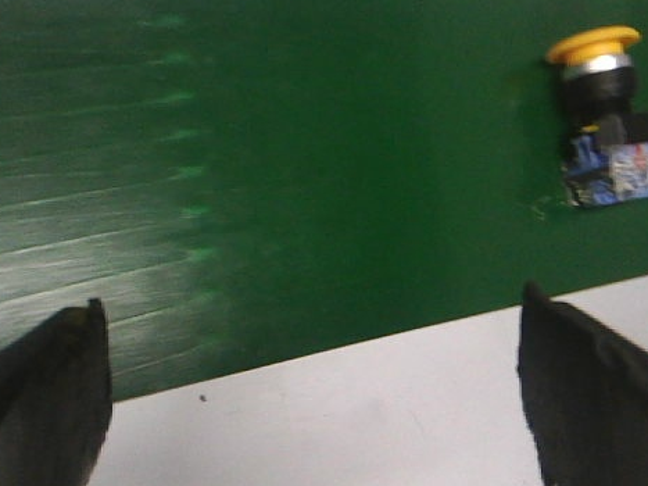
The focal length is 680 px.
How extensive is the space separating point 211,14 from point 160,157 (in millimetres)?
63

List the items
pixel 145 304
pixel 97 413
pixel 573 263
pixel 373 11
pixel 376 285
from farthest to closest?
pixel 573 263 → pixel 373 11 → pixel 376 285 → pixel 145 304 → pixel 97 413

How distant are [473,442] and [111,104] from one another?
0.238 metres

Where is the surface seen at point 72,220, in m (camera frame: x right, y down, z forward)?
(-0.085, -0.008, 0.231)

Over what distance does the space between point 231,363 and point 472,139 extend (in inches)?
5.77

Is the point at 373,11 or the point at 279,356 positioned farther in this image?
the point at 373,11

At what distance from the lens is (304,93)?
10.81 inches

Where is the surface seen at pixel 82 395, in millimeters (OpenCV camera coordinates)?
(-35, 22, 102)

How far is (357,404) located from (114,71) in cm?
19.0

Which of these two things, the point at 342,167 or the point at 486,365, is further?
the point at 486,365

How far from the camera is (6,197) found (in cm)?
22.4

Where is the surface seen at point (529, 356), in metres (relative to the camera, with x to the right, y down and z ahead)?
(0.034, 0.018, 0.115)

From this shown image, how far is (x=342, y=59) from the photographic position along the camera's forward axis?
28.4 centimetres

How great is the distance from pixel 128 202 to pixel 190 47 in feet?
0.216

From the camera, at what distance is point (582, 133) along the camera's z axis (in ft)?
1.073

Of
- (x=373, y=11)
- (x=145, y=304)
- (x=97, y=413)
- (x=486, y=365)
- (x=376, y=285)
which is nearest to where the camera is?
(x=97, y=413)

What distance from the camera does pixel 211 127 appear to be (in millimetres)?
256

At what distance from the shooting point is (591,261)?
0.323m

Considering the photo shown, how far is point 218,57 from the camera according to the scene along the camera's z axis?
0.857ft

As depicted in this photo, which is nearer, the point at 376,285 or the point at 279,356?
the point at 279,356

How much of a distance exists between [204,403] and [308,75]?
151 mm

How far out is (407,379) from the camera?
0.344 m

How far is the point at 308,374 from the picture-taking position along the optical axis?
0.330m
